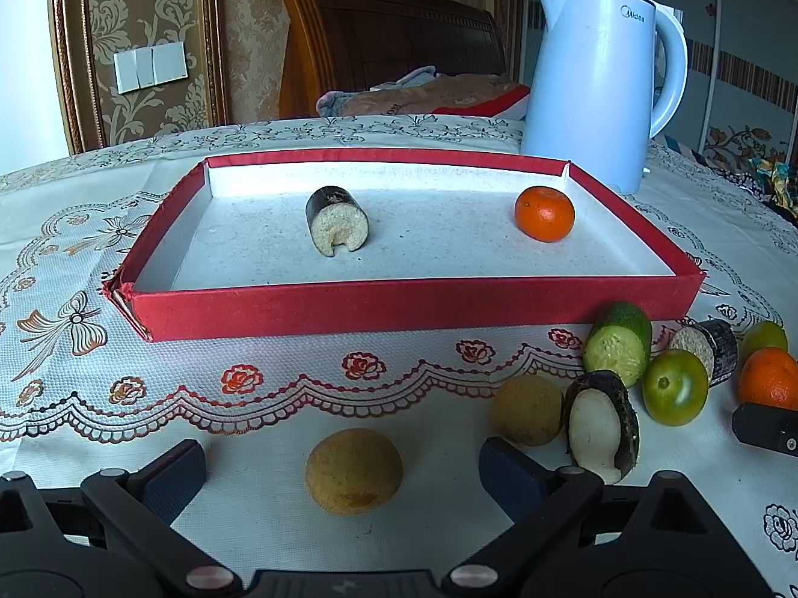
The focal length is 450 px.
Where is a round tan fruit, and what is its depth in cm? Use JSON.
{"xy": [353, 471], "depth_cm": 13.3}
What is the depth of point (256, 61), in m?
1.048
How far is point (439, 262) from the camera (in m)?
0.266
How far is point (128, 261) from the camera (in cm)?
20.6
